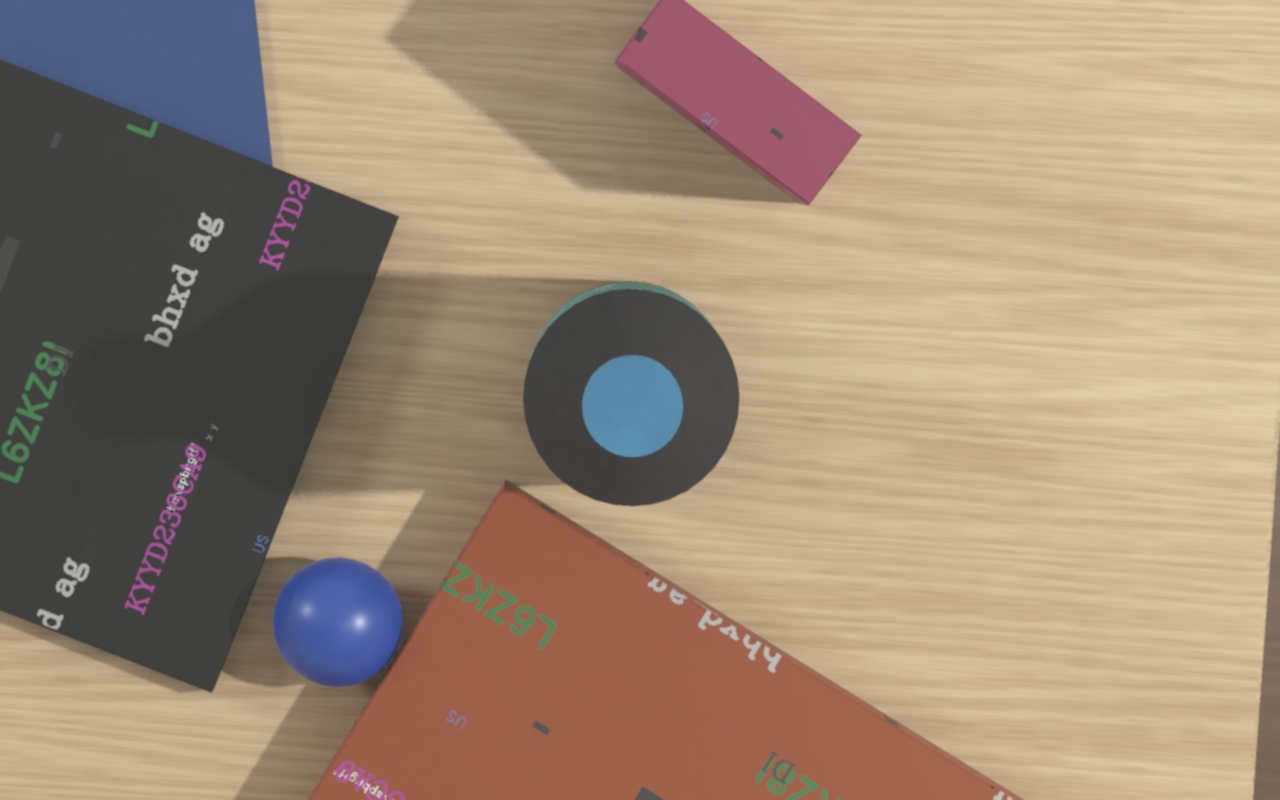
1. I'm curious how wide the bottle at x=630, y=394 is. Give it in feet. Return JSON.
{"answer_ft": 0.2}
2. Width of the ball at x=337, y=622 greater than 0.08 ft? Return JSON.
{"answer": true}
